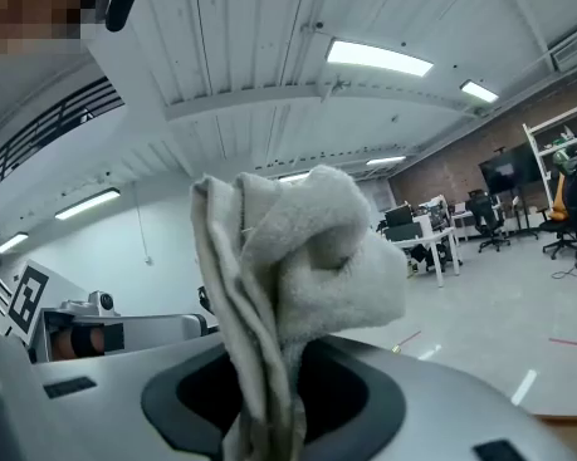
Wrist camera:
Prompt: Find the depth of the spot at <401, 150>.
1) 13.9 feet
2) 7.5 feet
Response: 1)

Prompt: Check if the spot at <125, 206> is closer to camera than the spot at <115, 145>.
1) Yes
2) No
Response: 2)

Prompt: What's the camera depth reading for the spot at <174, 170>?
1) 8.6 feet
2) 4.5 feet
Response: 1)

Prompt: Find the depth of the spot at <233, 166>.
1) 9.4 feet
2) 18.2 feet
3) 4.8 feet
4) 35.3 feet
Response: 1)

